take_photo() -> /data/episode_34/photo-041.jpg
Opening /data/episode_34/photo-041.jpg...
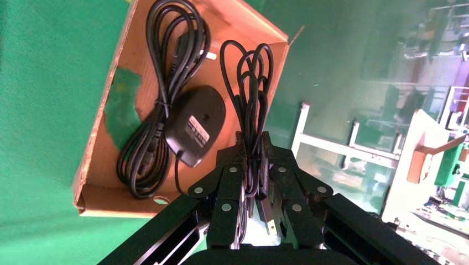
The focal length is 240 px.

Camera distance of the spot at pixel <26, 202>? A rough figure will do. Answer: That's 214 mm.
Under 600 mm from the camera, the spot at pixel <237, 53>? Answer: Yes
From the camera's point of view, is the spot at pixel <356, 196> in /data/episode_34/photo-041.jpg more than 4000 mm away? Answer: No
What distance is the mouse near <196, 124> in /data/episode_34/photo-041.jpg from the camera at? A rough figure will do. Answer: Depth: 271 mm.
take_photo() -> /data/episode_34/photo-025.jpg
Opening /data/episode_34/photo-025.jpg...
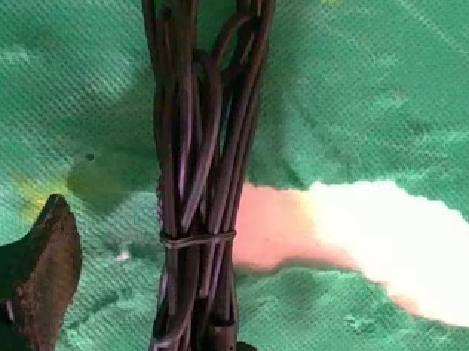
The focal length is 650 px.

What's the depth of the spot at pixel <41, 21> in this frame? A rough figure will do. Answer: About 147 mm from the camera.
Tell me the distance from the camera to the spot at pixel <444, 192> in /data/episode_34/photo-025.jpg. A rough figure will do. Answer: 172 mm.
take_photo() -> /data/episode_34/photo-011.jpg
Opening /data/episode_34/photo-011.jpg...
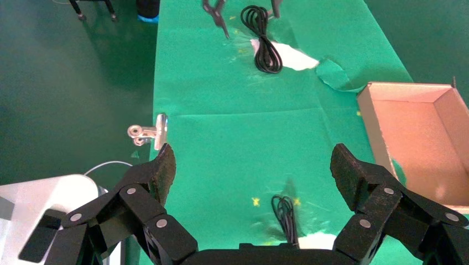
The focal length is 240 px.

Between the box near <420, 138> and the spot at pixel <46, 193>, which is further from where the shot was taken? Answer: That would be the box near <420, 138>.
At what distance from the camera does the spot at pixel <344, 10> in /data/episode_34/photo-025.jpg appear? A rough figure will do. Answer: Close to 156 mm.
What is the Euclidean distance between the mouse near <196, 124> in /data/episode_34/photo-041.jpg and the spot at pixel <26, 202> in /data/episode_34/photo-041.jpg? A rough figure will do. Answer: Close to 170 mm.
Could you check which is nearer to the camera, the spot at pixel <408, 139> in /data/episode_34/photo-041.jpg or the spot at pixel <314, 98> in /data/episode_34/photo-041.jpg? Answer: Looks like the spot at pixel <408, 139> in /data/episode_34/photo-041.jpg.
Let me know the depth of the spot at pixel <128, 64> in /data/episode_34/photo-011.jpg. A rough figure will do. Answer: It's 1443 mm away.
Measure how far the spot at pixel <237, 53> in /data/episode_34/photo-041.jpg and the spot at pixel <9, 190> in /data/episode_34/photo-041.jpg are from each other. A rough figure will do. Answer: Roughly 275 mm.
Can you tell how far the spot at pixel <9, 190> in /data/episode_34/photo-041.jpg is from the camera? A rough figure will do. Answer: Its depth is about 205 mm.
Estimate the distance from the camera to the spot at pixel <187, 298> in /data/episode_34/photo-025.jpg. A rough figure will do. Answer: Roughly 155 mm from the viewpoint.
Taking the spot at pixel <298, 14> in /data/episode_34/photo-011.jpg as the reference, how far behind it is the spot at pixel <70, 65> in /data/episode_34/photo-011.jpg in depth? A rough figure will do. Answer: The spot at pixel <70, 65> in /data/episode_34/photo-011.jpg sits 740 mm further back.
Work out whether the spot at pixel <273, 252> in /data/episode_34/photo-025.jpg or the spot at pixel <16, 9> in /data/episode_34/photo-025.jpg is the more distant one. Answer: Farther: the spot at pixel <273, 252> in /data/episode_34/photo-025.jpg
